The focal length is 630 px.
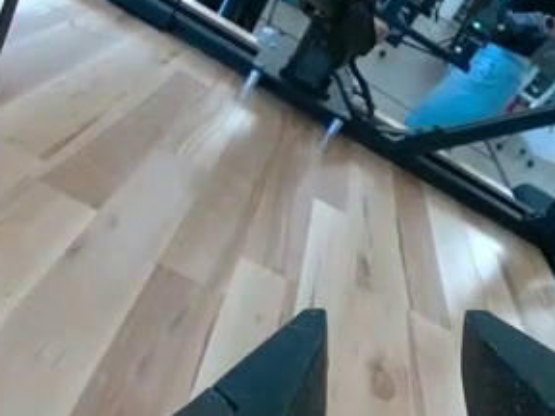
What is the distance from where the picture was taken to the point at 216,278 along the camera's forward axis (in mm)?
387

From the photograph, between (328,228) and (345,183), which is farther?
(345,183)

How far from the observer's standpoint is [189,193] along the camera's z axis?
456mm

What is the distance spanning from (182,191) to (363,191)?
0.233 m

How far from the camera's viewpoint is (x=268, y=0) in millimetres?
1848

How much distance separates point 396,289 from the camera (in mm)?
489

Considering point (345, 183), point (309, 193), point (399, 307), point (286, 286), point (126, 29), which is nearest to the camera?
point (286, 286)

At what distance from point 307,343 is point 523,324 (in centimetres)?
53.0

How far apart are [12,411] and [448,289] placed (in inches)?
14.98

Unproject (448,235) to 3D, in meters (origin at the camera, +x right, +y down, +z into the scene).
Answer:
(0.181, 0.030, 0.643)

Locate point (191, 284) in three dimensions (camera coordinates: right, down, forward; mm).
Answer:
(-49, 45, 372)

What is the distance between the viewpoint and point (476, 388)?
0.093 meters

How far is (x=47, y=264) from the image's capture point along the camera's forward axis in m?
0.329

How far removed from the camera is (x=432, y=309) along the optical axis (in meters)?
0.496

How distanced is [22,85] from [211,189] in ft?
0.493

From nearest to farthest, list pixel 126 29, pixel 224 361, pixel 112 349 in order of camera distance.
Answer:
pixel 112 349 → pixel 224 361 → pixel 126 29

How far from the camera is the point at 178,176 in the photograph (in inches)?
18.46

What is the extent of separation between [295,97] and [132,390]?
50.3cm

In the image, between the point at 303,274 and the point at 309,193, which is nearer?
the point at 303,274

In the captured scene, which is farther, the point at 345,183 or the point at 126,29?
the point at 126,29

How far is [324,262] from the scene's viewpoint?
1.542 feet

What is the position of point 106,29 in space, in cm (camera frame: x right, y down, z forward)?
(-16.4, -17.4, 64.0)

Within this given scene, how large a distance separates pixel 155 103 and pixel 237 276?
0.219m
